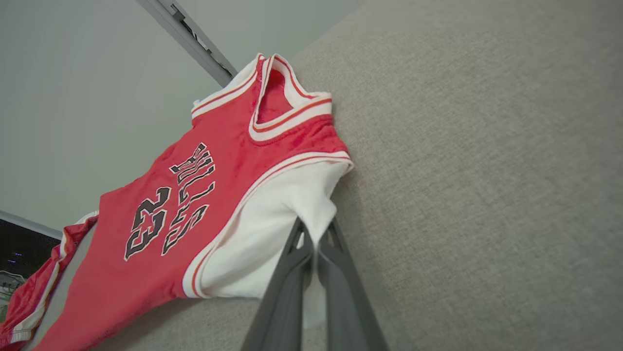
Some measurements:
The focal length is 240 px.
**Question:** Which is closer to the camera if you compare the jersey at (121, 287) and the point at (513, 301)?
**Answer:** the point at (513, 301)

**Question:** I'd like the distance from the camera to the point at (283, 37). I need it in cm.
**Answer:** 63.9 centimeters

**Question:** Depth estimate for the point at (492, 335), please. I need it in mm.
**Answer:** 94 millimeters

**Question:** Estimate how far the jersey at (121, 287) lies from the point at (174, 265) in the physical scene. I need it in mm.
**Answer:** 90 millimeters

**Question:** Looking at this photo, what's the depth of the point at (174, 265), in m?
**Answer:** 0.206 meters

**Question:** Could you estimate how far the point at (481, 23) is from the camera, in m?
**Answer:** 0.182 meters

